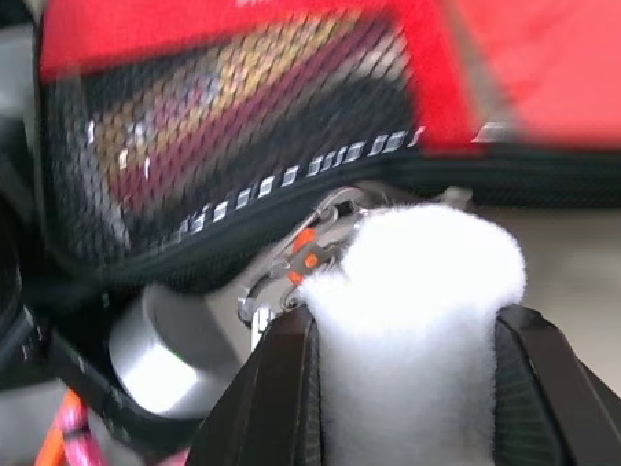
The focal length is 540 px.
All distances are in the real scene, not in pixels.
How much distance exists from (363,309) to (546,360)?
0.03m

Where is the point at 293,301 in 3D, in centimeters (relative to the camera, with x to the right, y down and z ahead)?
(-0.3, 1.2, 9.5)

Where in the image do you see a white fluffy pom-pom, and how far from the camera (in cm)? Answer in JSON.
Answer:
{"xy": [401, 353], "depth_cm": 7.9}

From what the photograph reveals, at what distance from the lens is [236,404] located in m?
0.07

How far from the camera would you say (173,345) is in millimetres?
284

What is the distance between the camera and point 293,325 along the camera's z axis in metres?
0.08

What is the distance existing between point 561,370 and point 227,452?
44 mm

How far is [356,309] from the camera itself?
8.1cm

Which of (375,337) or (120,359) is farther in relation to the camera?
(120,359)

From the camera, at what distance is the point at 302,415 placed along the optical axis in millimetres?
66

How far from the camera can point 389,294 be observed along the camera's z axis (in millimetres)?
82

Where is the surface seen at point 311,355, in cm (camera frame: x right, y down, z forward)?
(0.0, 1.7, 7.6)

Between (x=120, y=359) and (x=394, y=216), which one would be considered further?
(x=120, y=359)

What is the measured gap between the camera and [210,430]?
0.218ft

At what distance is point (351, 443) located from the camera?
0.268ft

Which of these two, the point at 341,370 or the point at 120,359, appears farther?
the point at 120,359
